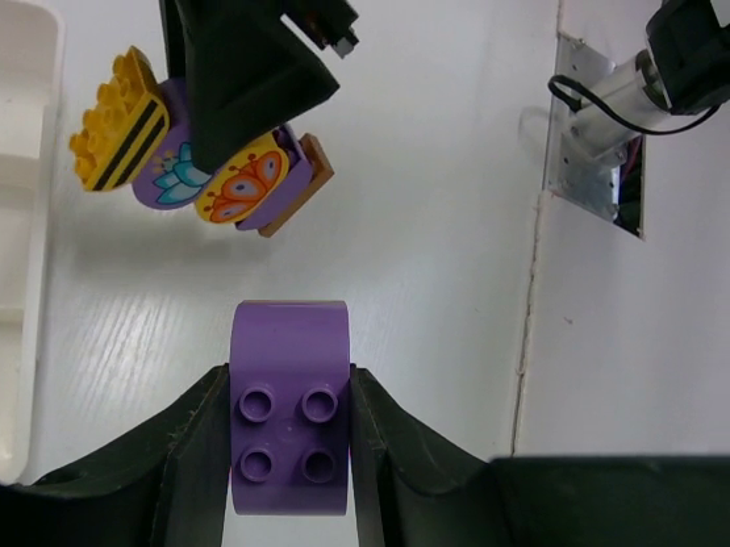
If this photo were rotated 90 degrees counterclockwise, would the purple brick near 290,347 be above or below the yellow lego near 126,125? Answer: above
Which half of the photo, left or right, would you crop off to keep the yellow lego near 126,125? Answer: right
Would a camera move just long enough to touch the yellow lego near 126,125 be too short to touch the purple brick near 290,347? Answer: no
